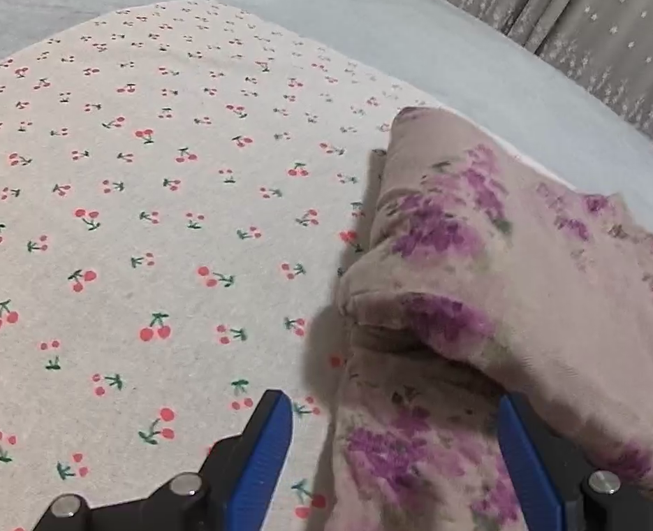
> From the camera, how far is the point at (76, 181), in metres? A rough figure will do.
approximately 0.21 metres
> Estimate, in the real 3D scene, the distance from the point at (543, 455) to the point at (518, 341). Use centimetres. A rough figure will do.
approximately 8 centimetres
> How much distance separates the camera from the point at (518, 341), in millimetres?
approximately 155 millimetres
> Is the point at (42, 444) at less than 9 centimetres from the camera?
no
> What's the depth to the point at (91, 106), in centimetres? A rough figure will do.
approximately 26 centimetres
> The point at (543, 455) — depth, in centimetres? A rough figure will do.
approximately 8 centimetres
